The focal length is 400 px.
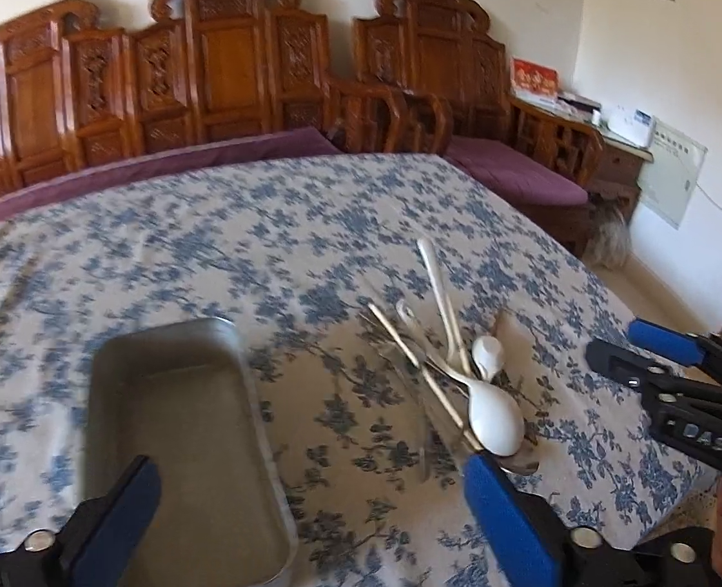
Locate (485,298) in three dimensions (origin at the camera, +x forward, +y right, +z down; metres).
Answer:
(0.448, 0.145, 0.004)

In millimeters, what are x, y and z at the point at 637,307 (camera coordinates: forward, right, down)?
(1429, 1217, 13)

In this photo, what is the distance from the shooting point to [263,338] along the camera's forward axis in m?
0.36

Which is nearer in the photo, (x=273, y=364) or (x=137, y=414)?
(x=137, y=414)

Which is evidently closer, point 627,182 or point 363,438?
point 363,438

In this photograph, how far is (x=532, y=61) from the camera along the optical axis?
155.3cm

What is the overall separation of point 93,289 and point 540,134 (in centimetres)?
157.8

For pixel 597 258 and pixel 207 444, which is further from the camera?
pixel 597 258

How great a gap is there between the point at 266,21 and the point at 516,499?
4.861 ft

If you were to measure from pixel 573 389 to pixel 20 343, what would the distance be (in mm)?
589

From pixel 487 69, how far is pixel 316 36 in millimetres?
742

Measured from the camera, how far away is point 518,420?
0.945 ft

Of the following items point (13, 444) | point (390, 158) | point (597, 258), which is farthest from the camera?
point (597, 258)

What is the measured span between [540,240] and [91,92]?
1374mm

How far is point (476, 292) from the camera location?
457mm

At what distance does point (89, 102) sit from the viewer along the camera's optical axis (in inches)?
39.29

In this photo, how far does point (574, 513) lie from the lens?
244 mm

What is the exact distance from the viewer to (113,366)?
0.889ft

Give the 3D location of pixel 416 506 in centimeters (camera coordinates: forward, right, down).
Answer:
(24.6, 4.2, 14.5)

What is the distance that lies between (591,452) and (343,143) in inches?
45.03

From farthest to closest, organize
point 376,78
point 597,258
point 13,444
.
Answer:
1. point 597,258
2. point 376,78
3. point 13,444

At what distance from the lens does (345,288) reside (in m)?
0.43

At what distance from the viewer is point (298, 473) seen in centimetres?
25.6
